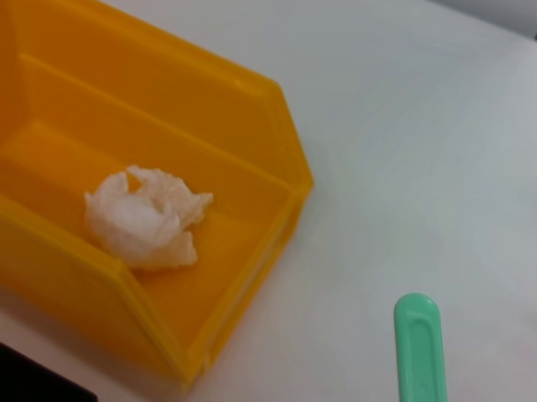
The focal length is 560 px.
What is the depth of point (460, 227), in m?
0.424
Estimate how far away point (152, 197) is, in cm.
34.3
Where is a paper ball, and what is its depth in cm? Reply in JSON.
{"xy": [146, 217], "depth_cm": 32.3}
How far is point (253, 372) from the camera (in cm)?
32.6
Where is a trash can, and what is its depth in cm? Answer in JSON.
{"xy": [277, 142], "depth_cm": 32.1}
